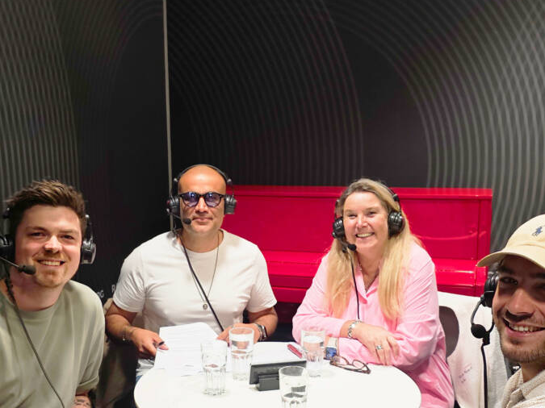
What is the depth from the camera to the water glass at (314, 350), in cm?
151.2
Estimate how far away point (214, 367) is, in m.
1.367
